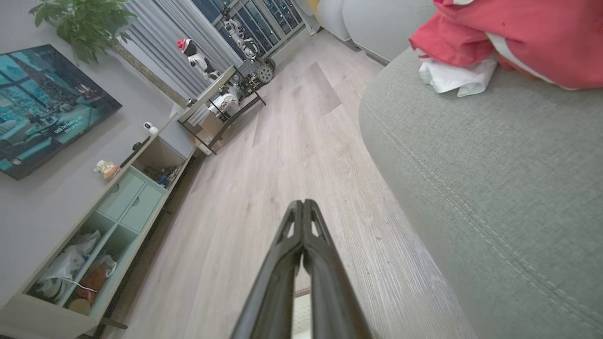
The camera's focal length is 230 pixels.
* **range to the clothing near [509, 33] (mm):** 185
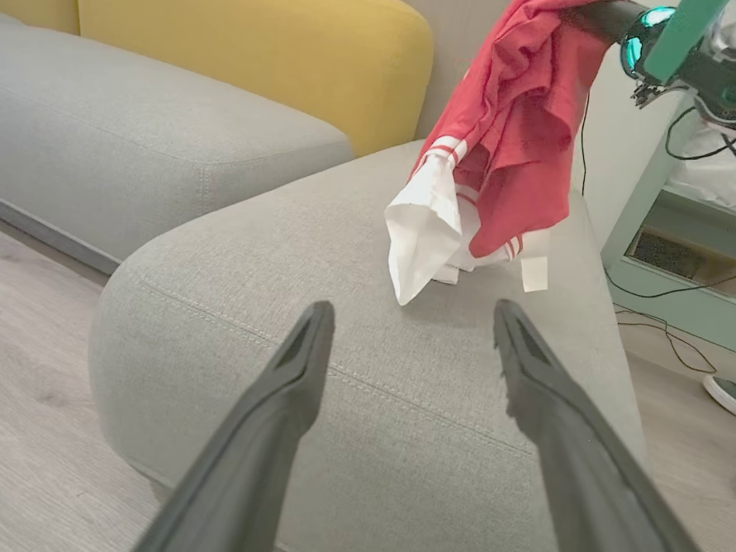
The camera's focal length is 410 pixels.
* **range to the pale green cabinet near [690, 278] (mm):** 1238
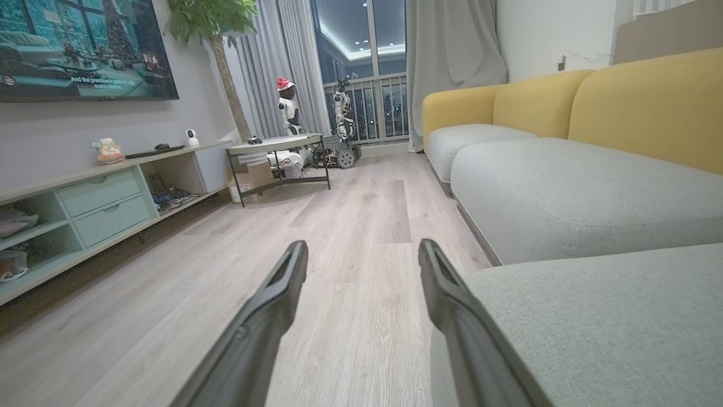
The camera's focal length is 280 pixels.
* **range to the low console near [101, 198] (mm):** 1366
